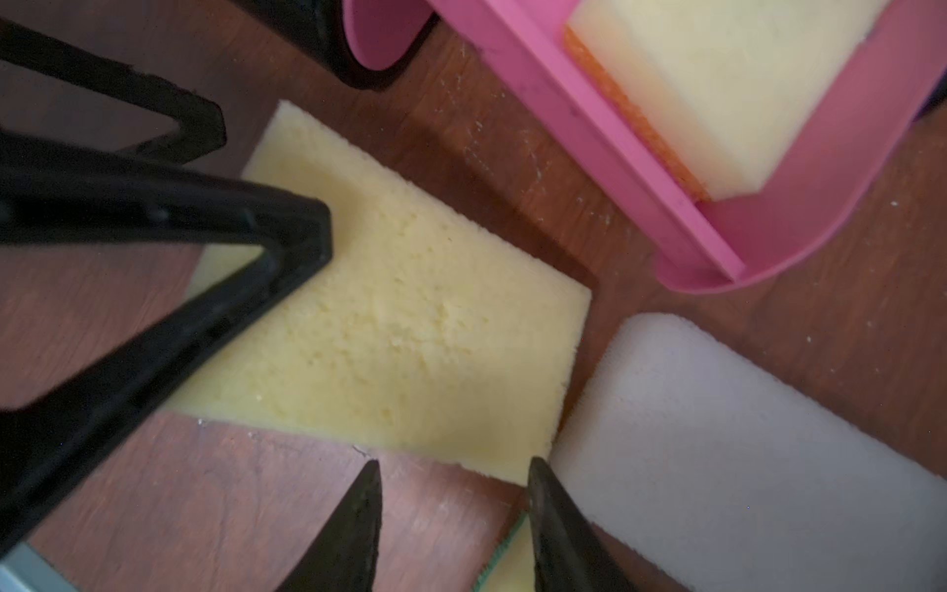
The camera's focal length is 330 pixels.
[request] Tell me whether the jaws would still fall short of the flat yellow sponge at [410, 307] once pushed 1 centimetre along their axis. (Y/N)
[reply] Y
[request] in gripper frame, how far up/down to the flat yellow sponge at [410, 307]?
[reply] up 4.1 centimetres
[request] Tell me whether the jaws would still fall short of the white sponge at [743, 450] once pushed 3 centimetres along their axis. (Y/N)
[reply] N
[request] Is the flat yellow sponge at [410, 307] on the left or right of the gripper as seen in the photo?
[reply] left
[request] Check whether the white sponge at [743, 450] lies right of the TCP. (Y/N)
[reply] Y
